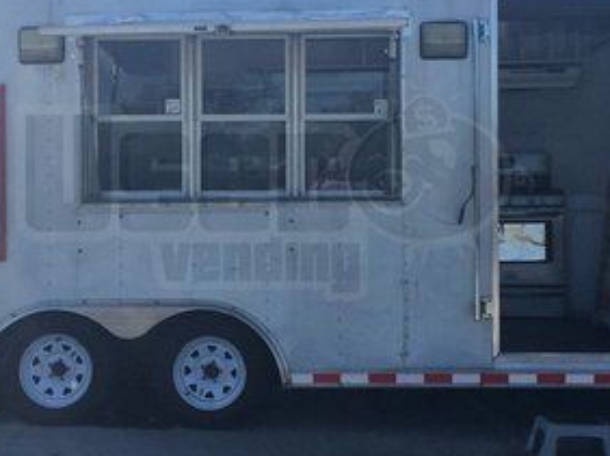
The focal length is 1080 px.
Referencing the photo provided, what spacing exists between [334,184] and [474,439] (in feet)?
5.77

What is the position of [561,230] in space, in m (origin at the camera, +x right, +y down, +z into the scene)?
(2.01, 0.01, 8.50)

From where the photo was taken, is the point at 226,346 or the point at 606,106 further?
the point at 606,106

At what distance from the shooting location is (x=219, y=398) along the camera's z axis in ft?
21.3

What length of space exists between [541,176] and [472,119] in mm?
2527

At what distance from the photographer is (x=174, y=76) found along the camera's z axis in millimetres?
6420

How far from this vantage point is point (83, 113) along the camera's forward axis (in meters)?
6.37

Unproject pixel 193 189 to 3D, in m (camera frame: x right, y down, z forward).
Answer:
(-0.66, -0.23, 6.40)

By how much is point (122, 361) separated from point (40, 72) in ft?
5.94

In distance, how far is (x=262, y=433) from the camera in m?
6.54

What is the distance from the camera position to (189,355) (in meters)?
6.49

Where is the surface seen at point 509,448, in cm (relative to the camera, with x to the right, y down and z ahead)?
(119, 129, 637)

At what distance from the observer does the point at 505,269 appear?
8.53 m

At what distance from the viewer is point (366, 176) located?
6353mm

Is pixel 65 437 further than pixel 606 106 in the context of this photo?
No

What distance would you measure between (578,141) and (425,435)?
122 inches

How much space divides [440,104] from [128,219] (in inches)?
76.8

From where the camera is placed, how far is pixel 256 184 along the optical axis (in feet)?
21.0

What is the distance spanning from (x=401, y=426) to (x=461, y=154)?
181 cm

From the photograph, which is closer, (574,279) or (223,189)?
(223,189)

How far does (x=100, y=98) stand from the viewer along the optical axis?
642 cm
